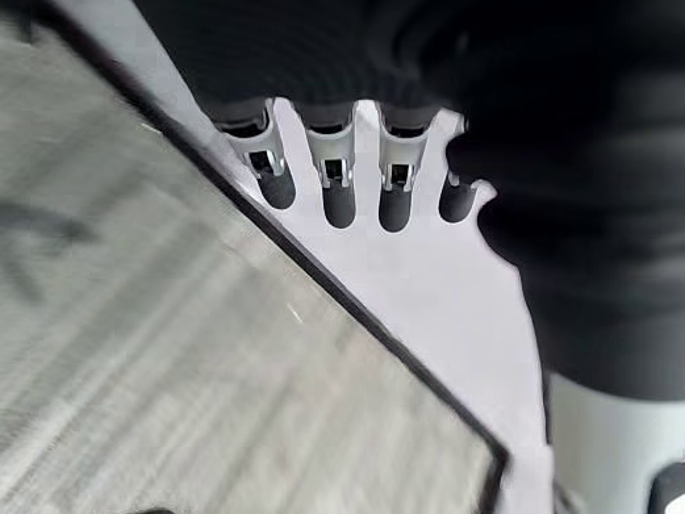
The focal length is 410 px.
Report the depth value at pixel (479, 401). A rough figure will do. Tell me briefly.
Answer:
Seen from the camera, pixel (479, 401) lies at a depth of 88 cm.
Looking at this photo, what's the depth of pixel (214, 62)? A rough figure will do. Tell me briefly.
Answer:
Pixel (214, 62) has a depth from the camera of 9 cm.
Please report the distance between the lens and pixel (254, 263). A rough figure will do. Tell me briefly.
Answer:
Relative to the camera, pixel (254, 263) sits at a depth of 70 cm.
